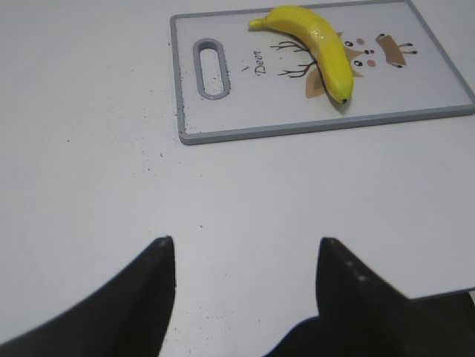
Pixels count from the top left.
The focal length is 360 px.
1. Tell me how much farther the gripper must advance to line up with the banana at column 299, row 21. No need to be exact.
16 in
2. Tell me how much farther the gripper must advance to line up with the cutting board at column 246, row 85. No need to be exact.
14 in
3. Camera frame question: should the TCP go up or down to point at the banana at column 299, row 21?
Up
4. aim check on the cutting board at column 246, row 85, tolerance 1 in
Yes
